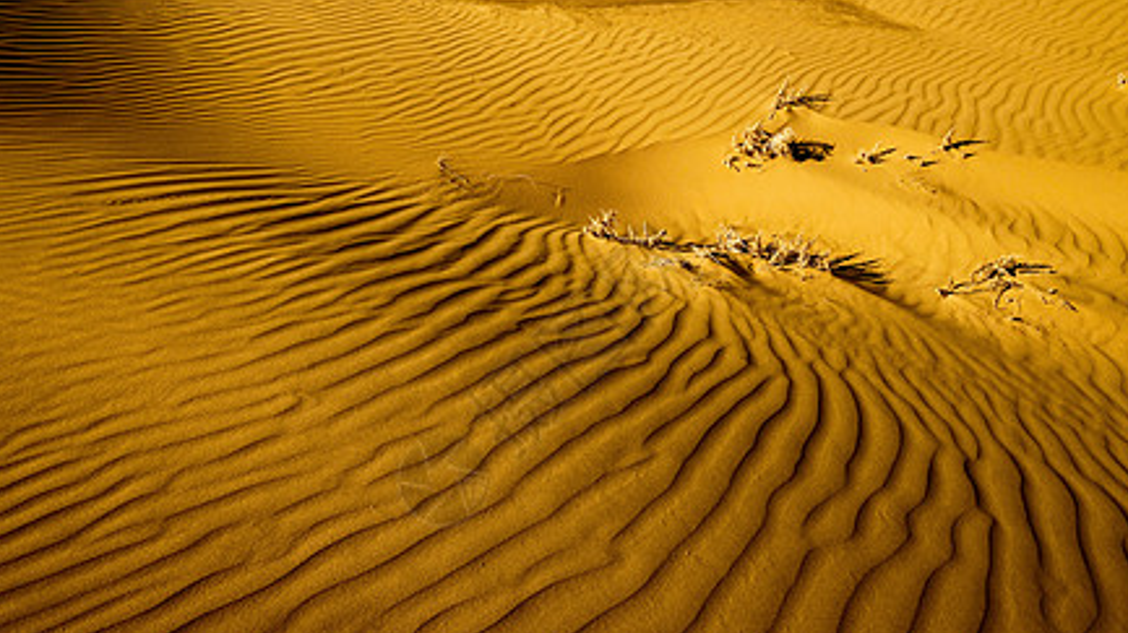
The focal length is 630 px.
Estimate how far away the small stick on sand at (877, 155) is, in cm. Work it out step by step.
Opposite edges: (852, 163), (896, 147)
Physical size ≈ 41.4 cm
Size in pixels = √((896 - 852)² + (163 - 147)²) = 47 px
Depth = focal length · physical size / size in pixels = 630 · 41.4 / 47 = 554.9 cm
